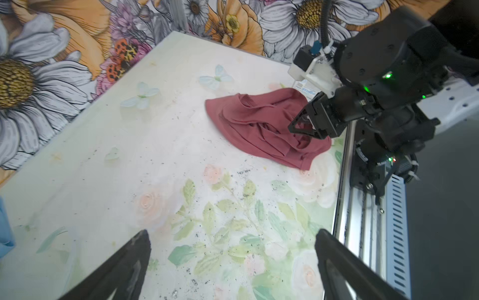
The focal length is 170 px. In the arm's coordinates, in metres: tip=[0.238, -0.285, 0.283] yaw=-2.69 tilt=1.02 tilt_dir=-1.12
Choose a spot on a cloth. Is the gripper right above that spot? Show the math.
Cloth: at (251, 120)
Where the gripper would land: (233, 252)
Error right in the image ~ 0.049 m
Error up in the image ~ 0.271 m
Image right, in the arm's axes = (cos(yaw), sin(yaw)) = (cos(-2.69), sin(-2.69)) = (-0.900, -0.436)
Image up, in the arm's axes = (-sin(yaw), cos(yaw)) = (0.436, -0.900)
Move = error right * image right + error up * image up = 0.049 * (-0.900, -0.436) + 0.271 * (0.436, -0.900) = (0.074, -0.265) m
Target = tip + move = (0.238, -0.285) + (0.074, -0.265) = (0.312, -0.550) m
Distance to move = sqrt(0.074**2 + (-0.265)**2) = 0.275 m
Lined up (within 0.02 m)? 0.275 >= 0.02, so no
